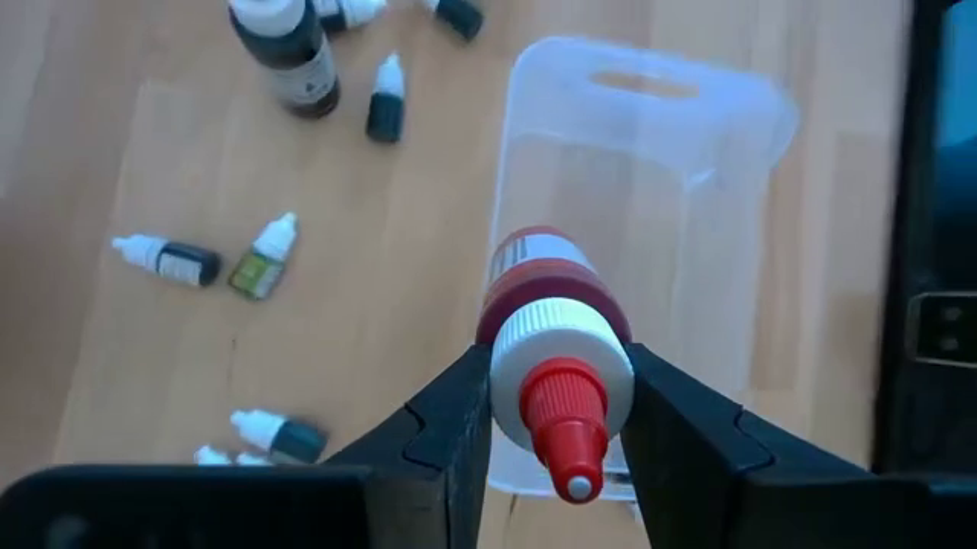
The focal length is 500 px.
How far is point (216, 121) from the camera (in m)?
0.269
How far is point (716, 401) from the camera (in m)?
0.075
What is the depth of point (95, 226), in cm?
25.5
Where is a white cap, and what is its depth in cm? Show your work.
Position in the image: (272, 244)
Edge pixels: (267, 256), (289, 213)
Size in the image = √((289 - 267)² + (256 - 213)²) = 48 px
True size ≈ 2.6 cm
Depth = focal length · true size / size in the image = 500 · 2.6 / 48 = 27.1 cm
